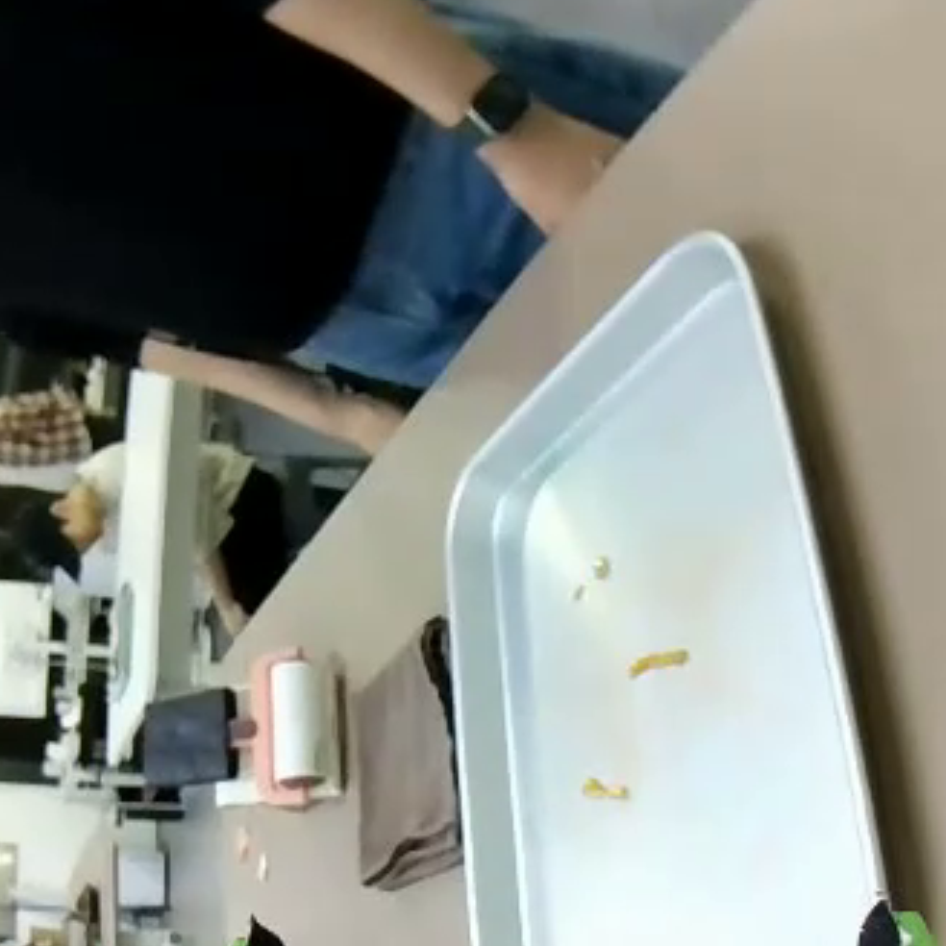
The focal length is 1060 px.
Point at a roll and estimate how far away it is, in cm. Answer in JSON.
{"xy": [292, 682], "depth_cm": 87.9}
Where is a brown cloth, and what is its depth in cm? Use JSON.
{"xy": [402, 710], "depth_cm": 75.8}
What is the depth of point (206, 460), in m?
2.658
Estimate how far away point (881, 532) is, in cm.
38.6
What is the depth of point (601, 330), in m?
0.528
